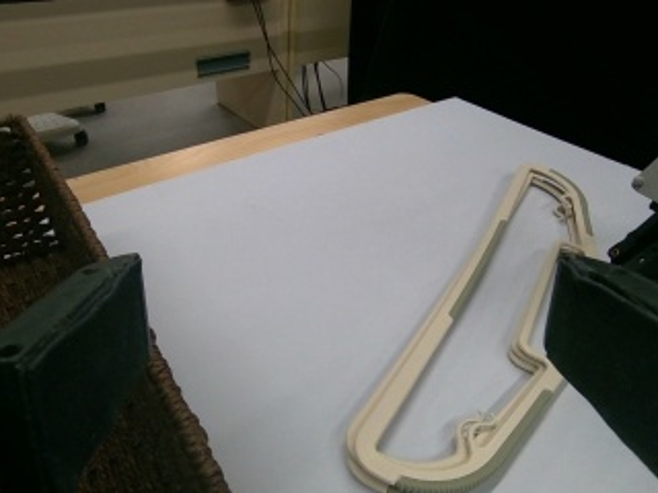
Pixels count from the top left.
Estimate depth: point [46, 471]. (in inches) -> 2.3 inches
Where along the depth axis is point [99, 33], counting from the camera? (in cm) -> 127.5 centimetres
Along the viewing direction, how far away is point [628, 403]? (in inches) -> 3.1 inches
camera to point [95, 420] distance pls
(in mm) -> 71 millimetres
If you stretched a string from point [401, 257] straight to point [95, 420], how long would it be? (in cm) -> 34.7 centimetres
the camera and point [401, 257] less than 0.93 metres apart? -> Yes
